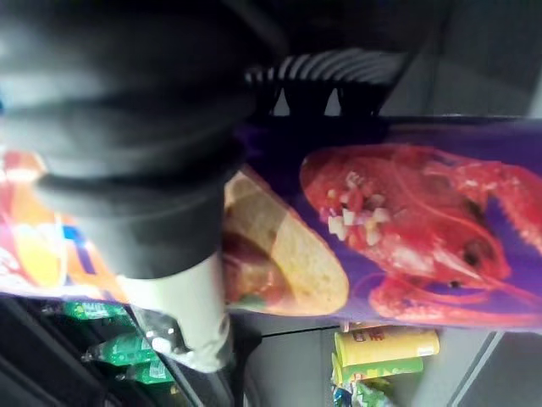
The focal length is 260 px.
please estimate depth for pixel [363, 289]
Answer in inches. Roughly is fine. about 3in
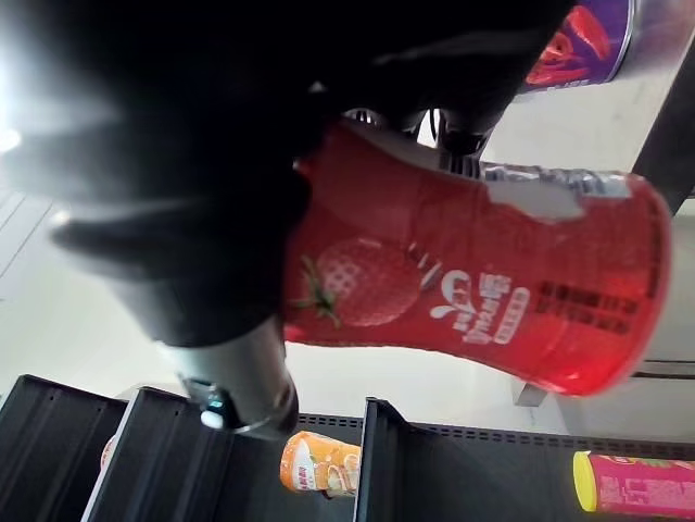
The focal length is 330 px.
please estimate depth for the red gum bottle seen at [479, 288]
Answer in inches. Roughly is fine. about 3in
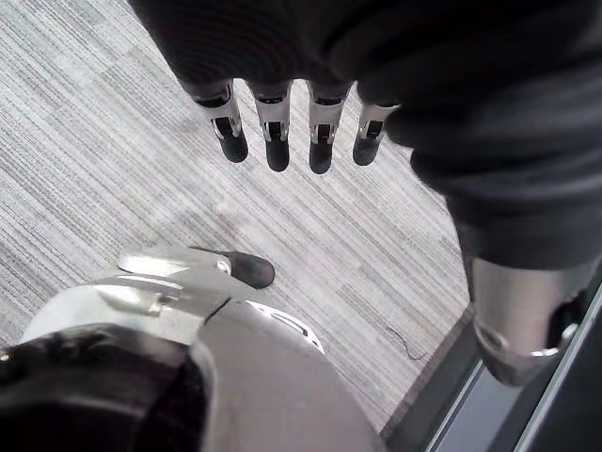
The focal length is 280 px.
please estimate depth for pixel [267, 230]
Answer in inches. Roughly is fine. about 23in
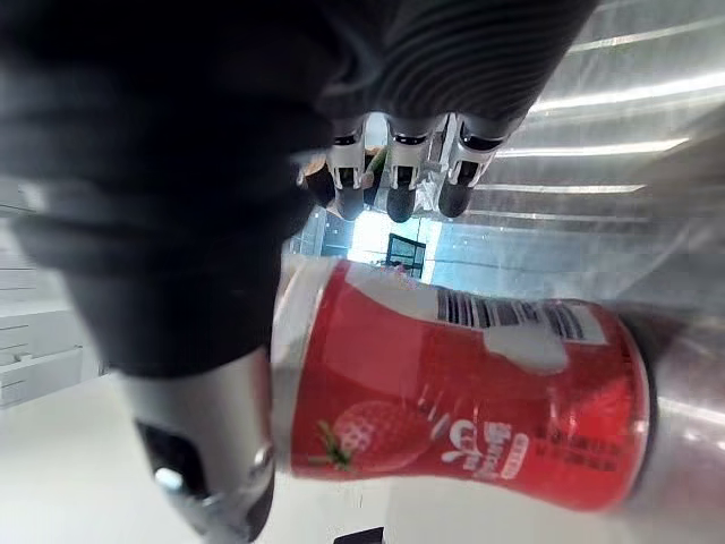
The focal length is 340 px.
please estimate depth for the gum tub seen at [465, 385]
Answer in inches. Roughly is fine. about 4in
